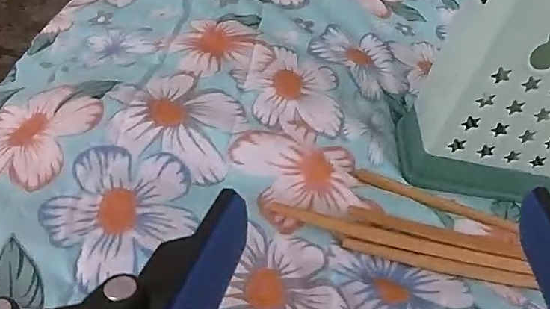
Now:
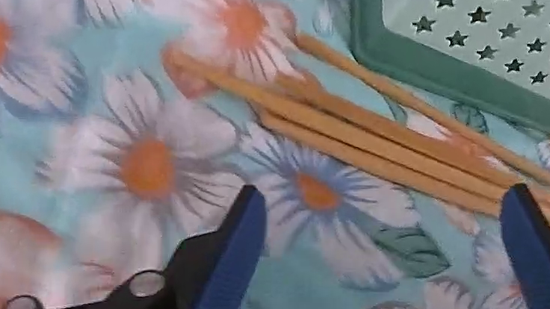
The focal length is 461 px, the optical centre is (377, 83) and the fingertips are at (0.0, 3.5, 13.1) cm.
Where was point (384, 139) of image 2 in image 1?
[439, 243]
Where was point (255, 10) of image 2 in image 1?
[322, 157]
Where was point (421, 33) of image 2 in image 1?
[456, 152]
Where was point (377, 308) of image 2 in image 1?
out of view
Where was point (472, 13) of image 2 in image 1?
[494, 129]
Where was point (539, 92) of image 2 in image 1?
out of view
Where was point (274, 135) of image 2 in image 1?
[353, 252]
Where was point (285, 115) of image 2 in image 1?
[359, 237]
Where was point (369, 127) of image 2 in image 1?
[425, 235]
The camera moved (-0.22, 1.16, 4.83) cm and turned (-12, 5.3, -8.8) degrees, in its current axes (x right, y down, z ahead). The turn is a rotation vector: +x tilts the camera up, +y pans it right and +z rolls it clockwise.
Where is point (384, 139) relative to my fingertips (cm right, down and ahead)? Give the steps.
Match in image 1: (439, 243)
Lens distortion: small
Without the rotation = (439, 243) rotated by (12, -5.3, 8.8) degrees = (377, 144)
Shift in x = 377 − 384 = -7 px, too small to triangulate
Depth ≈ 16.7 cm
Right of the camera = (x − centre x) × depth ÷ focal length = (384 − 377) × 16.7 ÷ 461 = 0.3 cm
Down from the camera = (y − centre y) × depth ÷ focal length = (139 − 83) × 16.7 ÷ 461 = 2.0 cm
Offset = (right, down, depth) − fingertips = (0.3, 2.0, 16.7) − (0.0, 3.5, 13.1) = (0.3, -1.5, 3.6) cm
Is that point where the fingertips would close? no
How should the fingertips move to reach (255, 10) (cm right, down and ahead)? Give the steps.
Match in image 1: (322, 157)
Lens distortion: too large to triangulate
Depth ≈ 16.3 cm
Right of the camera = (x − centre x) × depth ÷ focal length = (255 − 377) × 16.3 ÷ 461 = -4.3 cm
Down from the camera = (y − centre y) × depth ÷ focal length = (10 − 83) × 16.3 ÷ 461 = -2.6 cm
Offset = (right, down, depth) − fingertips = (-4.3, -2.6, 16.3) − (0.0, 3.5, 13.1) = (-4.3, -6.1, 3.2) cm
Is that point where the fingertips would close? no
